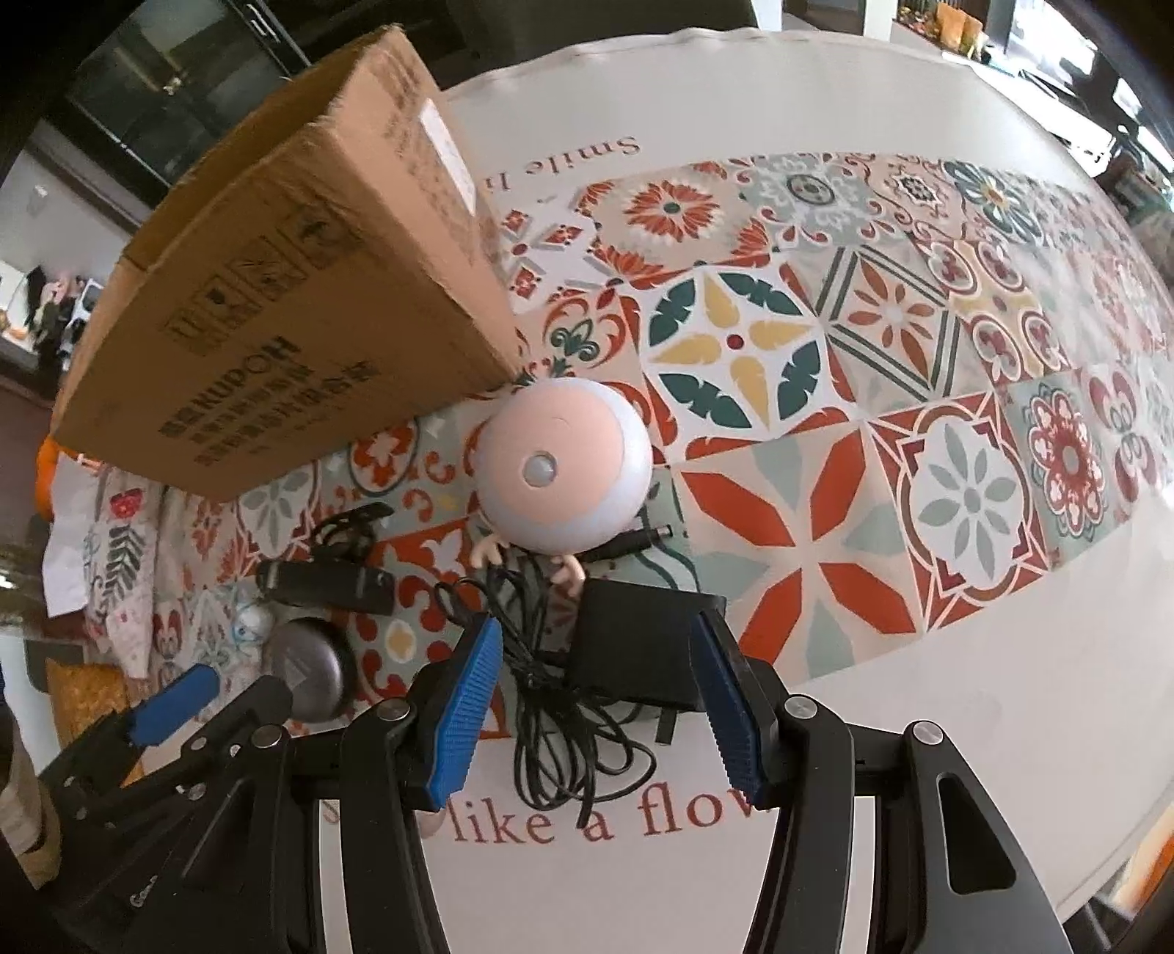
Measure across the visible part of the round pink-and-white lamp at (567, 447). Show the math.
Real size ≈ 6.8 cm
Edges: (537, 552), (588, 380)
Size in the image = sqrt((588 - 537)^2 + (552 - 380)^2) = 179 px
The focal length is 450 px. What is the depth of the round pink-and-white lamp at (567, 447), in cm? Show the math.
Depth = focal length * real size / size in the image = 450 * 6.8 / 179 = 17.1 cm
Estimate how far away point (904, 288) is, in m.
0.179
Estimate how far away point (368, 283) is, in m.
0.120
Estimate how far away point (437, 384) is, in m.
0.190
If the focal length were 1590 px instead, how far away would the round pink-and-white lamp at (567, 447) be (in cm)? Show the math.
Depth = focal length * real size / size in the image = 1590 * 6.8 / 179 = 60.4 cm
